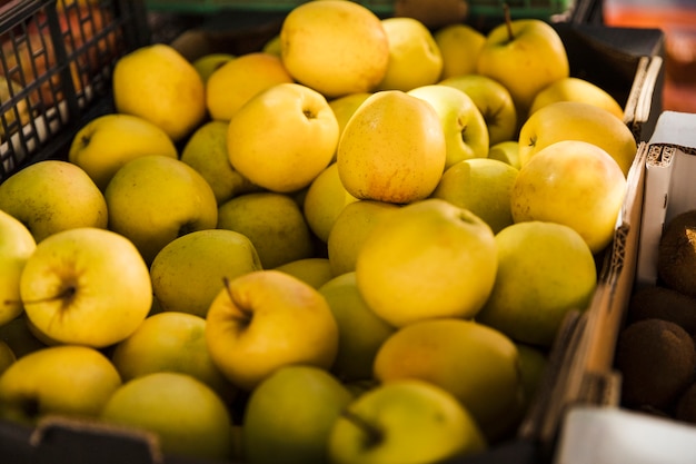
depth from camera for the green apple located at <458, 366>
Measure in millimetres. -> Somewhere near 603 millimetres.
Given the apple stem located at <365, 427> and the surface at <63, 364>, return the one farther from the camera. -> The surface at <63, 364>.
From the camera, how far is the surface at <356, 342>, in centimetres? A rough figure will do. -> 68 centimetres or so.
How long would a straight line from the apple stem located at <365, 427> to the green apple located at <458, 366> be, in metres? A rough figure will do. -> I'd say 0.07 metres.
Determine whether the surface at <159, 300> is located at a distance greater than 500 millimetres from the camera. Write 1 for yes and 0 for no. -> 1
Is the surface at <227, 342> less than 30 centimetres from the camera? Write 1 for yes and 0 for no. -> 0
